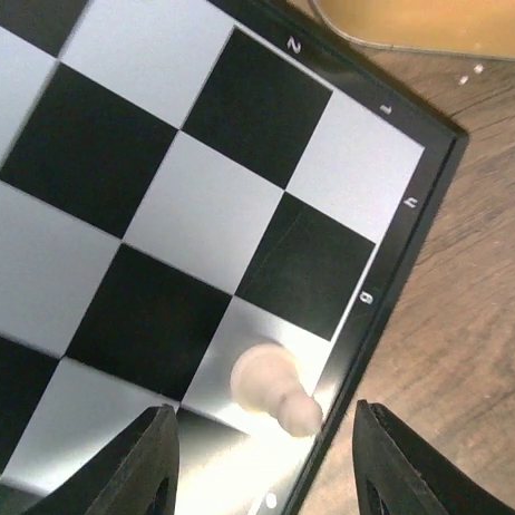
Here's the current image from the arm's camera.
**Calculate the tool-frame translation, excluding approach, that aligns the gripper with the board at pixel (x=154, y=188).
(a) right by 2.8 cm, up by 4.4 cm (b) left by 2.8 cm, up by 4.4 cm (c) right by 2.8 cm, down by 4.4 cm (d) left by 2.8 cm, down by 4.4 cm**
(b)

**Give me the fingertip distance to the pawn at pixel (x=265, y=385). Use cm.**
1.1 cm

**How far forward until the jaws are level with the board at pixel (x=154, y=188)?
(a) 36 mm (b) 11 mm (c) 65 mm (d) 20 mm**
(a)

